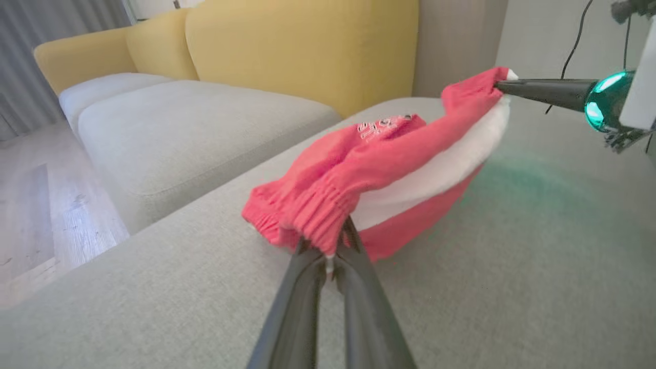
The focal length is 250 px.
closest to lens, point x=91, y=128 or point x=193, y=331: point x=193, y=331
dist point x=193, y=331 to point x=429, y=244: 197 mm
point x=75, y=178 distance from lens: 1277 mm
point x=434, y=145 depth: 130 mm
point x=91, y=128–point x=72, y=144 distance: 1393 mm
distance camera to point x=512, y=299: 177 mm
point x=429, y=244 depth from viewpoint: 217 mm
